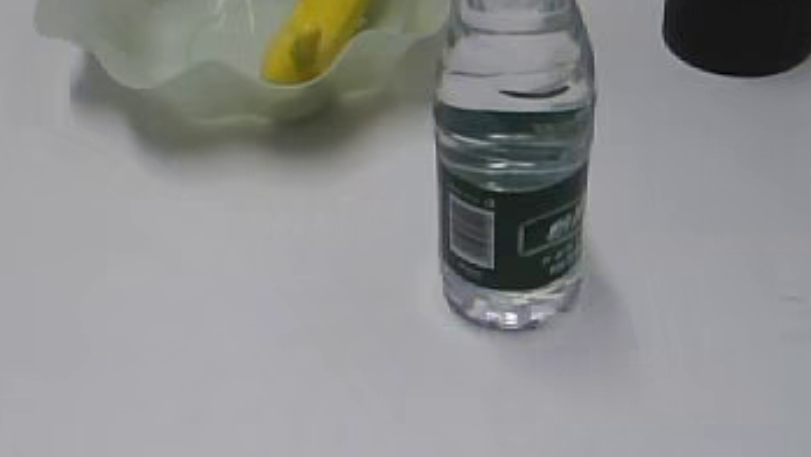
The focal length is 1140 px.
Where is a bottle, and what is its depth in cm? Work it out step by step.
Pixel: (516, 85)
Edges: (434, 106), (593, 106)
Apparent span = 593 - 434 = 159 px
Actual span: about 5.5 cm
Depth = focal length * actual span / apparent span = 1140 * 5.5 / 159 = 39.4 cm
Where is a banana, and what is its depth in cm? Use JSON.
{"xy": [329, 8], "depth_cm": 55.4}
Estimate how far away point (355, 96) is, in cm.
57.1
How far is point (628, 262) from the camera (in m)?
0.488
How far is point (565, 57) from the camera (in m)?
0.384
